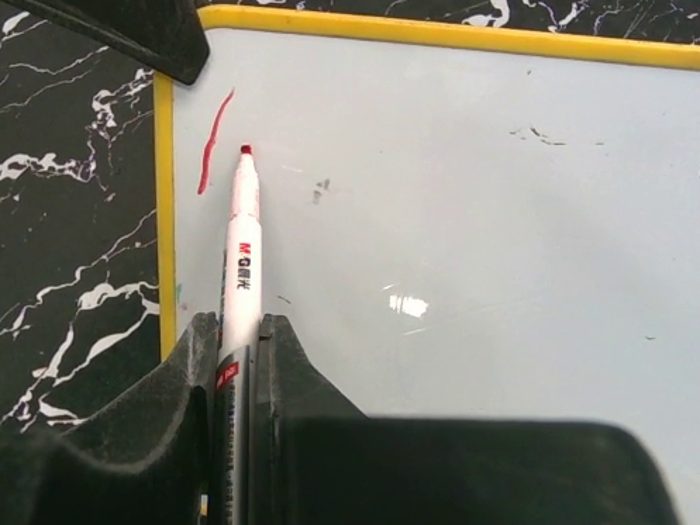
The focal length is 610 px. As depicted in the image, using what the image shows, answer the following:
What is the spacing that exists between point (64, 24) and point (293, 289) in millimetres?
106

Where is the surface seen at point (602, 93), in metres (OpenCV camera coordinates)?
(0.068, -0.046, 0.175)

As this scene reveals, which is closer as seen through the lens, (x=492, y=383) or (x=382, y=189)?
(x=382, y=189)

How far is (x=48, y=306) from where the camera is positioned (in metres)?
0.32

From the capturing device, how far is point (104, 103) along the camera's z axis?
1.239ft

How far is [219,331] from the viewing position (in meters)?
0.13

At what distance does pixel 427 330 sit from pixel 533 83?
0.284 feet

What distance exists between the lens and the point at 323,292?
0.21 m

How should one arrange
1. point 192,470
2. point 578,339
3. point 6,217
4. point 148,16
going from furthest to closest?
point 6,217 → point 578,339 → point 148,16 → point 192,470

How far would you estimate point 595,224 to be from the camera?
0.636 ft

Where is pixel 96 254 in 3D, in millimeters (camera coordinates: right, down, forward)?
(-144, -5, 333)

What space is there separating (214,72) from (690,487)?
0.758ft

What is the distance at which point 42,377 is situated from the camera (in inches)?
11.84

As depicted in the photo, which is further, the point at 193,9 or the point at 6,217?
the point at 6,217

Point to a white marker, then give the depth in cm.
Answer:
[240, 256], 15.2 cm

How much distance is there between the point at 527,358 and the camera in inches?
8.66

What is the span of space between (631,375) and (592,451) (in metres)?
0.21

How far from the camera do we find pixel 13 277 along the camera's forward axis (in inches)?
12.66
